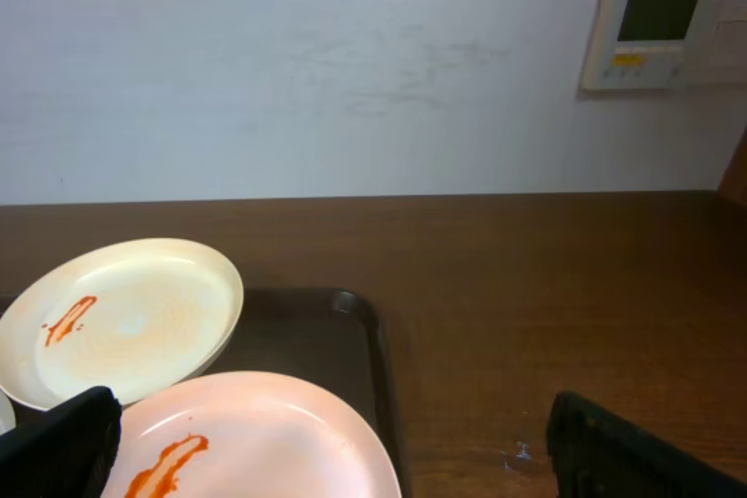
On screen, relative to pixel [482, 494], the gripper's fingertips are higher.
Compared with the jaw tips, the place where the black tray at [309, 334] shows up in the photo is higher.
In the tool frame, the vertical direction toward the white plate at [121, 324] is down.
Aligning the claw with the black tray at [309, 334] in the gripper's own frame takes 20 millimeters to the left and 150 millimeters down.
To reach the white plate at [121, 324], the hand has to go left.
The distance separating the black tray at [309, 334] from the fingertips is 282 millimeters.
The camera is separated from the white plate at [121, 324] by 367 millimeters.
